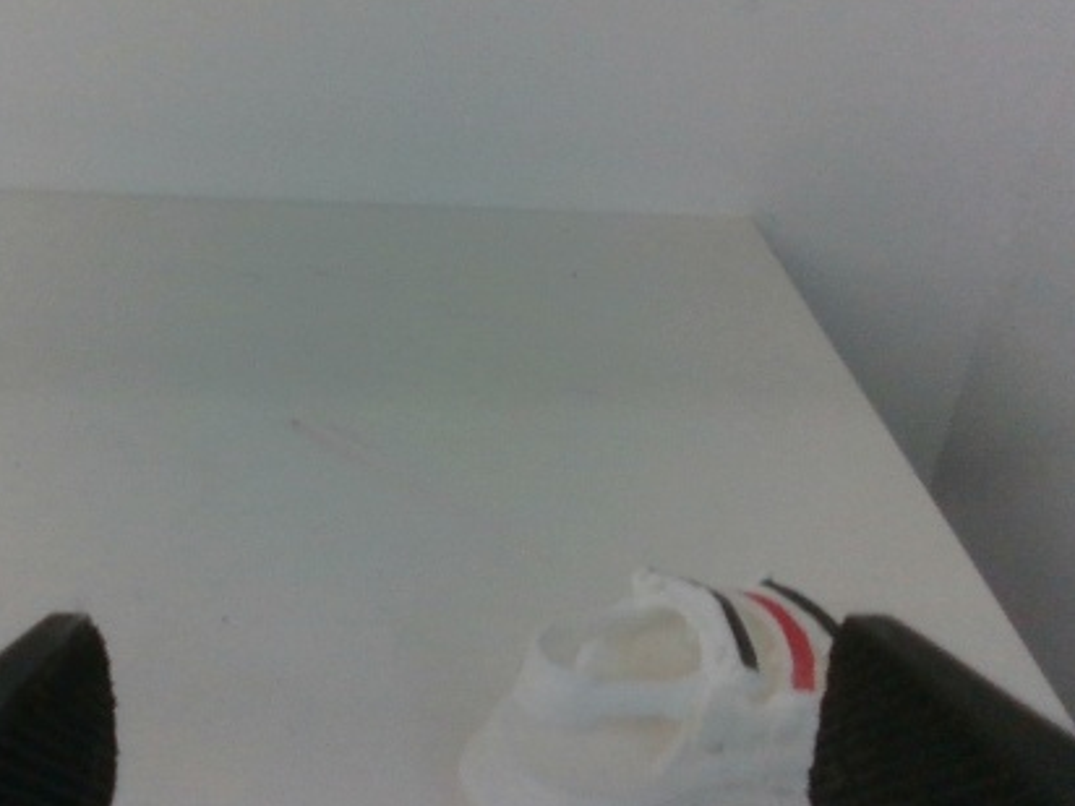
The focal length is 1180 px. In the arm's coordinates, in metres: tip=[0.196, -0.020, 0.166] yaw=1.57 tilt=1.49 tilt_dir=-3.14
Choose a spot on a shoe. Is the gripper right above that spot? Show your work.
Shoe: pixel (671, 708)
Going straight down, the gripper lands: below the image
Gap right in the image ≈ 0.055 m
Gap up in the image ≈ 0.135 m
Image right, in the arm's axes = (cos(yaw), sin(yaw)) = (cos(1.57), sin(1.57)) = (0.001, 1.000)
Image up, in the arm's axes = (-sin(yaw), cos(yaw)) = (-1.000, 0.001)
Move = gap right × image right + gap up × image up = 0.055 × (0.001, 1.000) + 0.135 × (-1.000, 0.001) = (-0.135, 0.055) m
New position = tip + move = (0.196, -0.020) + (-0.135, 0.055) = (0.061, 0.035) m
Distance to move = √((-0.135)² + 0.055²) = 0.146 m
Lined up (within 0.02 m)? 0.146 ≥ 0.02, so no
